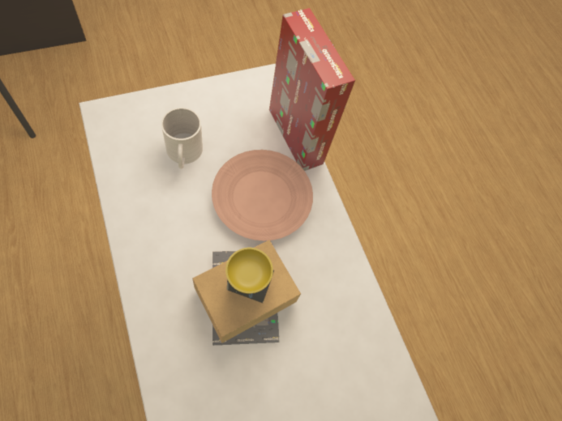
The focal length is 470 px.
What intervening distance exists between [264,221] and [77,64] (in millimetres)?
1761

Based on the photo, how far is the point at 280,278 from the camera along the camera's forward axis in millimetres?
901

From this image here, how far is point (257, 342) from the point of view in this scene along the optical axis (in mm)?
914

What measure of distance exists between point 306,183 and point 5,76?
189.0cm

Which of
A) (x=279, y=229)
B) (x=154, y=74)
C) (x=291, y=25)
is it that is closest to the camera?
(x=291, y=25)

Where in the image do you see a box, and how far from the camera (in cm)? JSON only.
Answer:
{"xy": [239, 308], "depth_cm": 86.9}

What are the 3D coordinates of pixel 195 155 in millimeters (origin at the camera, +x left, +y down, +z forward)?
(193, -123, 1054)

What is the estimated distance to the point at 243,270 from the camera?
2.698 ft

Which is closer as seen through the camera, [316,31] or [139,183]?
[316,31]

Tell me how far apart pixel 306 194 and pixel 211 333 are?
1.176 feet

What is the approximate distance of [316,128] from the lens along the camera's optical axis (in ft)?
3.061

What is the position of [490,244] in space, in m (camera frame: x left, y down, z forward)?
(-0.940, 0.155, 2.136)

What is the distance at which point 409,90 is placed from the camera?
246.1 centimetres

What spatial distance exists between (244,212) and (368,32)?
1.942 meters

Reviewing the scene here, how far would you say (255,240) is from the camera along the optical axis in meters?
1.010

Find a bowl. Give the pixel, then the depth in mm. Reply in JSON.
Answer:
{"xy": [249, 270], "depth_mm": 824}

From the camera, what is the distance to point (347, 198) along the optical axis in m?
2.153

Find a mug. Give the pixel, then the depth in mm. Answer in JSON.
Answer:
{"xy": [182, 129], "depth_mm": 1080}

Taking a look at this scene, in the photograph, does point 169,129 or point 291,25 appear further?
point 169,129

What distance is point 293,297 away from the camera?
889 mm
